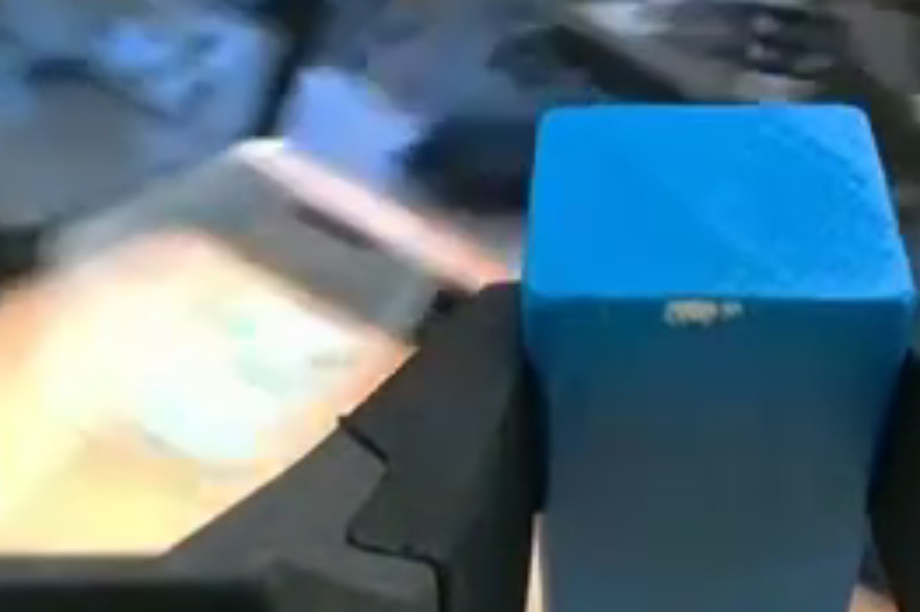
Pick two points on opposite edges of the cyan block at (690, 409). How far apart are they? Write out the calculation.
Physical size ≈ 2.7 cm
Edges: (547, 409), (886, 409)
Size in the image = 886 - 547 = 339 px
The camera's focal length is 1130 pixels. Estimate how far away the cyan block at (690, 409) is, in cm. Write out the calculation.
Distance from the camera = focal length × physical size / size in the image = 1130 × 2.7 / 339 = 9.0 cm
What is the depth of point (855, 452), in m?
0.093
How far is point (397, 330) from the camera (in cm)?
69.6
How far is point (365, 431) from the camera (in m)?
0.074
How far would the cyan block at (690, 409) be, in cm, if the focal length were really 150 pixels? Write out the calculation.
Distance from the camera = focal length × physical size / size in the image = 150 × 2.7 / 339 = 1.2 cm
